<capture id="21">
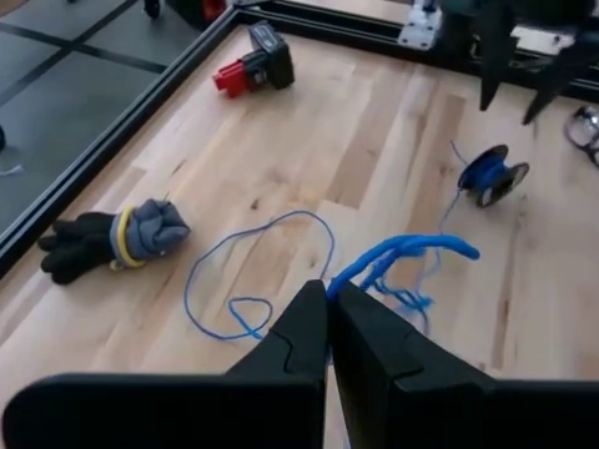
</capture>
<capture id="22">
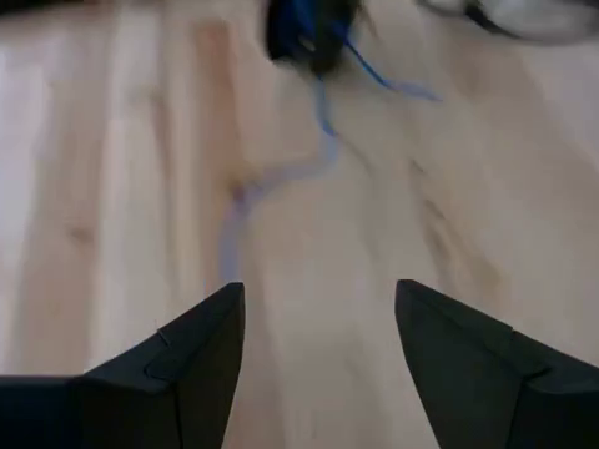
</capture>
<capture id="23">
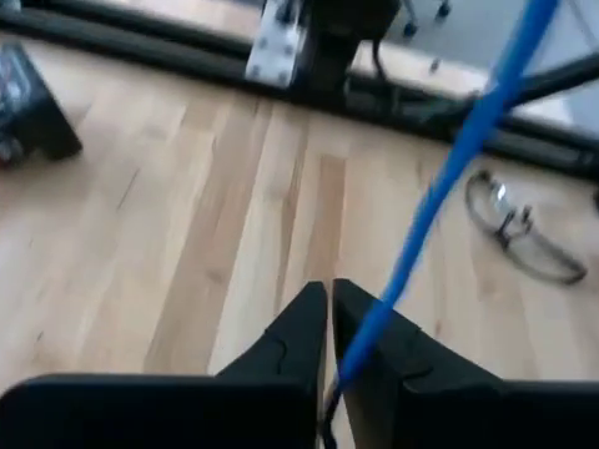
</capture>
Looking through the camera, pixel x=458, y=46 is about 217.3cm away.
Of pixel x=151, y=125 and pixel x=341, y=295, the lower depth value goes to pixel x=341, y=295.
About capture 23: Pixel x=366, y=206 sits 39.7cm from the camera.
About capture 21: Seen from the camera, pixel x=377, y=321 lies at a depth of 7.8cm.
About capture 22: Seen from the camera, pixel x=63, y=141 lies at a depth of 25.2cm.
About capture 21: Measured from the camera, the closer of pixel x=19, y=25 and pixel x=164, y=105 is pixel x=164, y=105.
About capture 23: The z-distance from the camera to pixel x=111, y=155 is 36.3cm.
